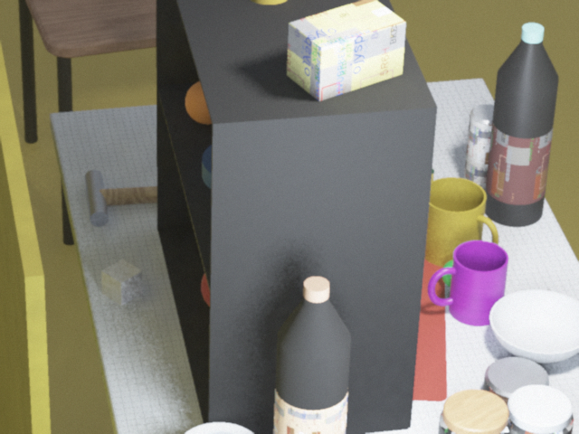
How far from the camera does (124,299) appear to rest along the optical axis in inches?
118.53

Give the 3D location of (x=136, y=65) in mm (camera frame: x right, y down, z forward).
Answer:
(-344, -340, 4885)

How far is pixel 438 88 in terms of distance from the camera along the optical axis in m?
3.509

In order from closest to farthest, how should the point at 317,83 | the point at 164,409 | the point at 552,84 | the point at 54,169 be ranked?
1. the point at 317,83
2. the point at 164,409
3. the point at 552,84
4. the point at 54,169

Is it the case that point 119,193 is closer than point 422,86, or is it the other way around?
point 422,86

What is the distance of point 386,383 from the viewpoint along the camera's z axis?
2.765m

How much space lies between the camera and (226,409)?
8.989ft

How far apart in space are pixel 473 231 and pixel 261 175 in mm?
617

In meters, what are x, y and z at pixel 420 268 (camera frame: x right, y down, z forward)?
(0.160, 0.064, 2.668)

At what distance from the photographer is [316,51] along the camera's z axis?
2.509 metres

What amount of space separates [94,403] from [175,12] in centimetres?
116.0

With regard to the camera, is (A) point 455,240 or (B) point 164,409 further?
(A) point 455,240

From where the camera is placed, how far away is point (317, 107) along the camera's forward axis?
99.55 inches

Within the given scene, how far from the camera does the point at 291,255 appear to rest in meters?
2.620

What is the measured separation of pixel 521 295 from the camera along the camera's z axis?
9.830 feet

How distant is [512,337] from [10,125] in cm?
82.2

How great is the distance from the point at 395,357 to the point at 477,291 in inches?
10.39
